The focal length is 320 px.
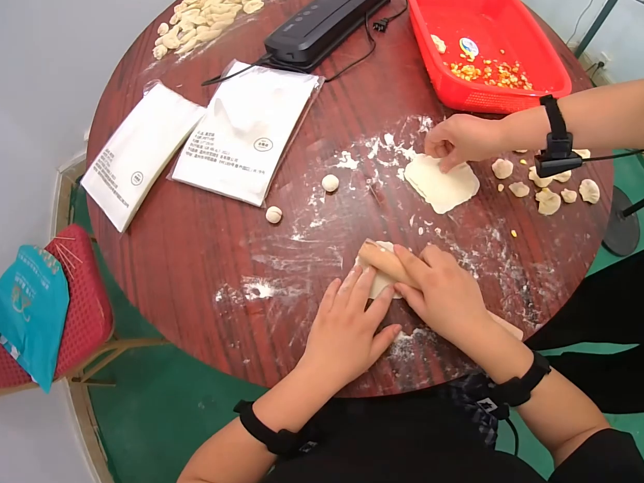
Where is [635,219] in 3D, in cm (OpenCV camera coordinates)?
(130.0, -7.0, 85.9)

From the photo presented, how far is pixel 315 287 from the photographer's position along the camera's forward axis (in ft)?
1.386

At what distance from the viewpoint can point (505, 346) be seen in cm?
29.6

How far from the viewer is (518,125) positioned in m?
0.322

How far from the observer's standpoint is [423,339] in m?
0.396

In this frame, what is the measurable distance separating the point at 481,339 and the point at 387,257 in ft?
0.510

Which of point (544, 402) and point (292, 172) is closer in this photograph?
point (544, 402)

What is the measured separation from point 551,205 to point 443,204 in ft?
0.621

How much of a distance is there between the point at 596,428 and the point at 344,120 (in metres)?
0.550

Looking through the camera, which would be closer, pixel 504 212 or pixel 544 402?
pixel 544 402

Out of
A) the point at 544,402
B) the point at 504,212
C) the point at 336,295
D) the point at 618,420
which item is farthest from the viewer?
the point at 618,420

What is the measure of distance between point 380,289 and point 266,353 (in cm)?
17.4

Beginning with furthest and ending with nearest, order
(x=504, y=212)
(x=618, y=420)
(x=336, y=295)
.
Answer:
(x=618, y=420), (x=504, y=212), (x=336, y=295)

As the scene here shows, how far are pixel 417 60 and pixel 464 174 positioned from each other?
0.799 ft

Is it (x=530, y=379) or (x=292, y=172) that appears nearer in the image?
(x=530, y=379)

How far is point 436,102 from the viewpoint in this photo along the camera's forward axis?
480 millimetres

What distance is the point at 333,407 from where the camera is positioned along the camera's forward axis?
1.237 ft

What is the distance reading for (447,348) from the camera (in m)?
0.388

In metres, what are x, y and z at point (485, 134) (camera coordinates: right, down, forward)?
(0.204, -0.136, 0.352)

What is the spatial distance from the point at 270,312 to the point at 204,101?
15.26 inches

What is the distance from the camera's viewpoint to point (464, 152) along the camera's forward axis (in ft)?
1.302

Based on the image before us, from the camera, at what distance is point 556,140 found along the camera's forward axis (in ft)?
0.984

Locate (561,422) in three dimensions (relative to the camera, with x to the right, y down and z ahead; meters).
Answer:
(0.238, 0.200, 0.225)
